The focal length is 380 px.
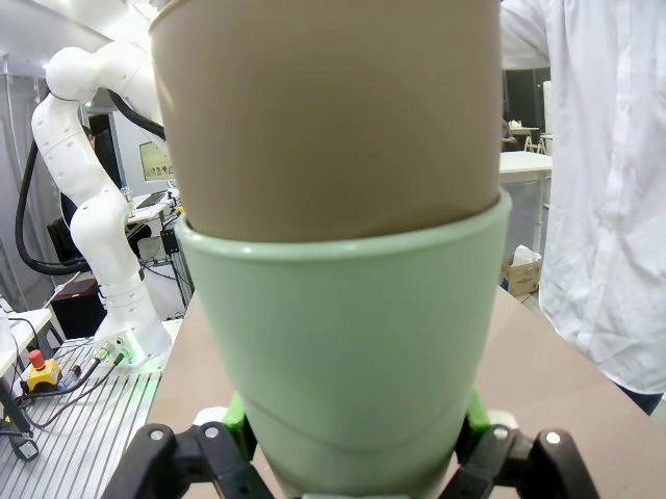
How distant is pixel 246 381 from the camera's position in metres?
0.08

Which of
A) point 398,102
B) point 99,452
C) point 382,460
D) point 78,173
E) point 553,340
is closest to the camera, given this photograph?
point 398,102

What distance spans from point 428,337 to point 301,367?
2.4 cm

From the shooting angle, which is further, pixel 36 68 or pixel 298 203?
pixel 36 68

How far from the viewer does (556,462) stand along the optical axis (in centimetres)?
7.2

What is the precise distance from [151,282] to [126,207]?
1807 millimetres

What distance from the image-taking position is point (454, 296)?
0.06 metres

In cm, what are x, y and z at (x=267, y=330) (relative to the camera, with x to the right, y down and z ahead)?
(-1.1, 1.2, 6.4)

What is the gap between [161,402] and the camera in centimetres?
46.7

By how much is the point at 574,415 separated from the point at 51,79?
1008 millimetres

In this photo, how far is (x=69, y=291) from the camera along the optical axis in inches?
81.07

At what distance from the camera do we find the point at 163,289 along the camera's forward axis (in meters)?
2.39

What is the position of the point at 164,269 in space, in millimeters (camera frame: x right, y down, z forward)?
(-1163, 54, 2405)

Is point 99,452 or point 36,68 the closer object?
point 99,452

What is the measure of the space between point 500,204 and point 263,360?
5.4 centimetres

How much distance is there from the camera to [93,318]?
203.9 centimetres

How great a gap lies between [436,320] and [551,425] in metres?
0.39

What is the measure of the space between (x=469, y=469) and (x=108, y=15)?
4111 millimetres

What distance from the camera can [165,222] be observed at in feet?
7.45

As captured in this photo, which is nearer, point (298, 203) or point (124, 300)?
point (298, 203)

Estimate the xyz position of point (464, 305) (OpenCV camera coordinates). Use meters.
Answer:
(0.024, 0.008, 0.066)

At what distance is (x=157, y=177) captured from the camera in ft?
10.13

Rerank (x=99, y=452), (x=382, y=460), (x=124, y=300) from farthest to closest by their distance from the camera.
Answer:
(x=124, y=300) > (x=99, y=452) > (x=382, y=460)
